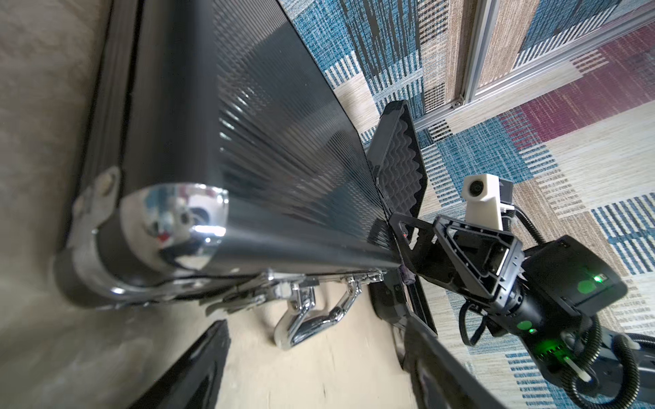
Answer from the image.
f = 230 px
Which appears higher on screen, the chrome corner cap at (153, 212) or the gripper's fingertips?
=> the chrome corner cap at (153, 212)
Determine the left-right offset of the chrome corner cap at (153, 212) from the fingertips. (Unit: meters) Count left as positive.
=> 0.038
